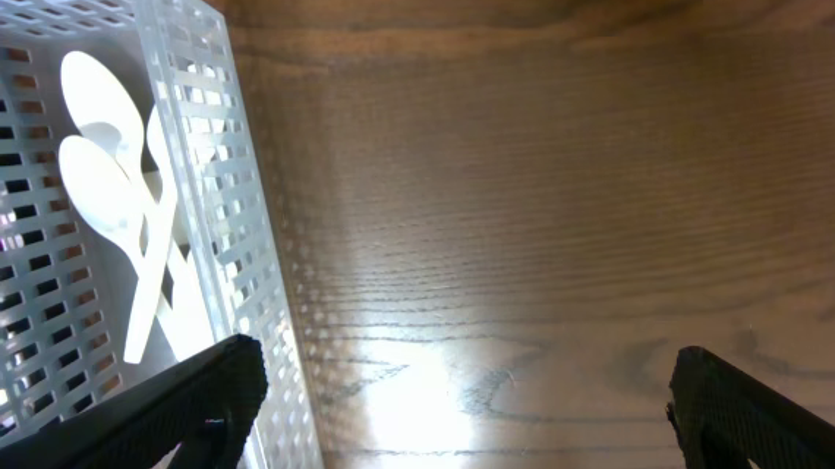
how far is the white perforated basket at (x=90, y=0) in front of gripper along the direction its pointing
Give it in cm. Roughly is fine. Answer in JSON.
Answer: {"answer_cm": 16}
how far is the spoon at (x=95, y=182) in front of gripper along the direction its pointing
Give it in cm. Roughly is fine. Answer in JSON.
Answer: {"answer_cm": 17}
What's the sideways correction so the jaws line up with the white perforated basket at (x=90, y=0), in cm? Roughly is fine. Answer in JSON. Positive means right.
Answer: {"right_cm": -17}
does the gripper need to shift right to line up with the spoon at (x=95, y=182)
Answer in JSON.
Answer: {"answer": false}
